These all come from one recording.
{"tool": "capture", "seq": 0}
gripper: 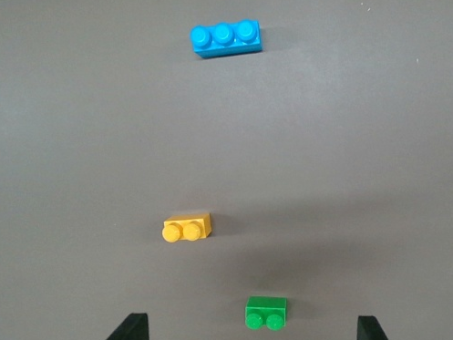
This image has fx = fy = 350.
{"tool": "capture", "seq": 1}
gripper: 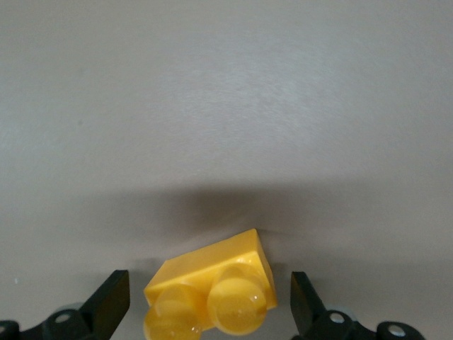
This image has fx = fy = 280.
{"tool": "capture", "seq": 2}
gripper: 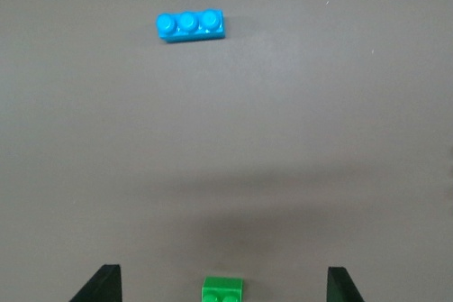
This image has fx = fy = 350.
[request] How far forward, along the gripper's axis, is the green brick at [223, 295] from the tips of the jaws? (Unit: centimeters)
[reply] 35.8 cm
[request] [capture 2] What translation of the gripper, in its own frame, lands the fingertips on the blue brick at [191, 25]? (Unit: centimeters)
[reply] Left: 7.0 cm, up: 19.7 cm, forward: 34.5 cm
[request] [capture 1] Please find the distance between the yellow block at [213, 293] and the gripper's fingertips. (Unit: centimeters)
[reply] 4.6 cm
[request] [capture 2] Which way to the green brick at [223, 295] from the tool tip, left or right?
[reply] Left
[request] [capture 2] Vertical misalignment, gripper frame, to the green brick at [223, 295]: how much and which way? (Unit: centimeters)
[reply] Down: 20.8 cm
